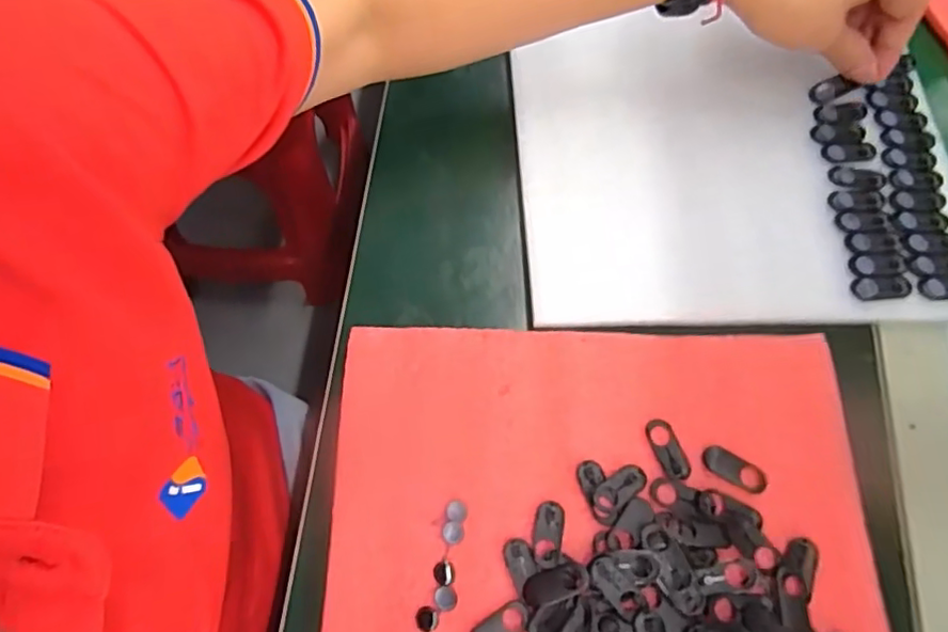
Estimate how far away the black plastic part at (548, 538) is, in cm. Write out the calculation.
Edge pixels: (551, 501), (544, 566)
Actual span ≈ 3.3 cm
Span in pixels = √((551 - 544)² + (566 - 501)²) = 65 px
Focal length ≈ 640 px
Distance from the camera = focal length · actual span / span in pixels = 640 · 3.3 / 65 = 32.5 cm
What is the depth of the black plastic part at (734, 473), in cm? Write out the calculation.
Edge pixels: (702, 453), (766, 485)
Actual span ≈ 3.7 cm
Span in pixels = √((766 - 702)² + (485 - 453)²) = 72 px
Distance from the camera = focal length · actual span / span in pixels = 640 · 3.7 / 72 = 32.9 cm
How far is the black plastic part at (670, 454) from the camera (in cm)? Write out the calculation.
Edge pixels: (652, 420), (683, 481)
Actual span ≈ 3.5 cm
Span in pixels = √((683 - 652)² + (481 - 420)²) = 68 px
Distance from the camera = focal length · actual span / span in pixels = 640 · 3.5 / 68 = 32.9 cm
